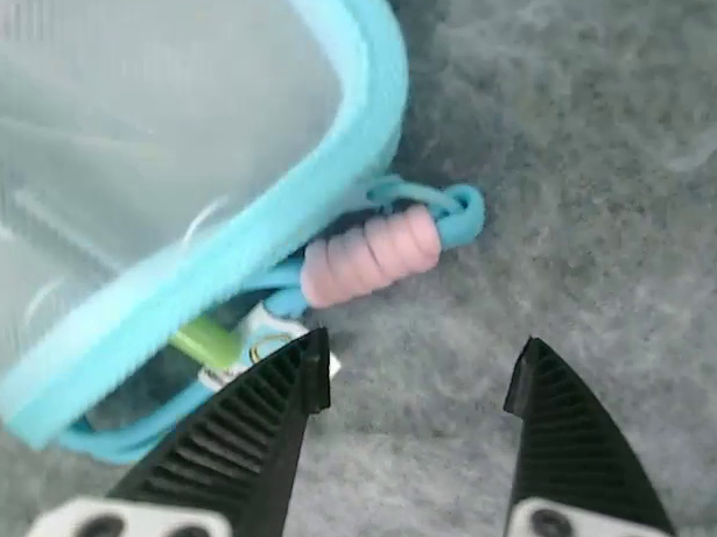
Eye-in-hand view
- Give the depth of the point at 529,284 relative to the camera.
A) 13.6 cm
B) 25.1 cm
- A
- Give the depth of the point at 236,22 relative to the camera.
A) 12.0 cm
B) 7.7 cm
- A
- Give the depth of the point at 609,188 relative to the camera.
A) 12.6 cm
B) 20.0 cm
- A
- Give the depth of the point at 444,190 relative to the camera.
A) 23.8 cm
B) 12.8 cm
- B
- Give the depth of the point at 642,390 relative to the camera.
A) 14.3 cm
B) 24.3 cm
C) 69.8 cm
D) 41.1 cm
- A
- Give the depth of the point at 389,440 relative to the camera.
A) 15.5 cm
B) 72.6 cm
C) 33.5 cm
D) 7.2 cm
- A
